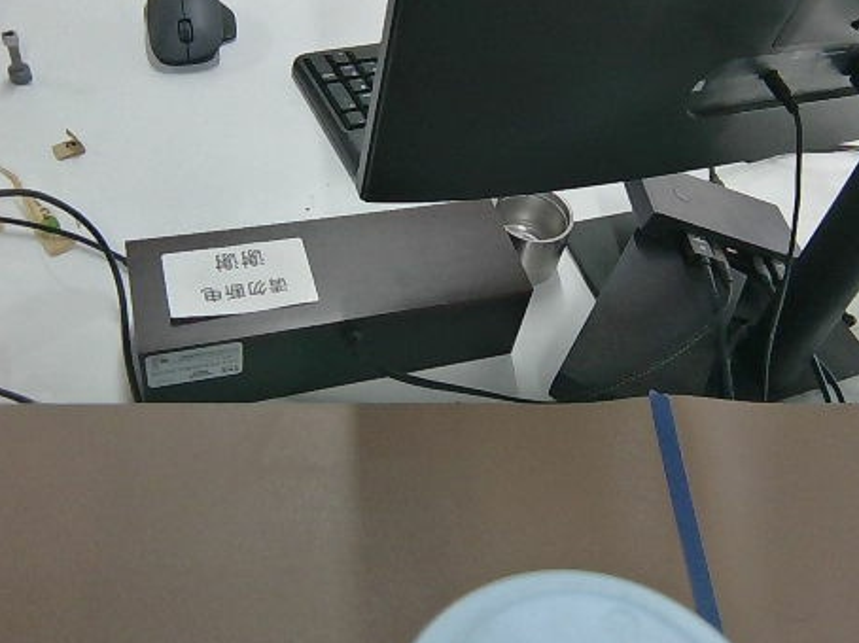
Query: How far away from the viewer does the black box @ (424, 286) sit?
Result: around 51.8 centimetres
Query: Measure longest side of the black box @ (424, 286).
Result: around 22.4 centimetres
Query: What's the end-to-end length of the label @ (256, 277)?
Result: around 8.0 centimetres
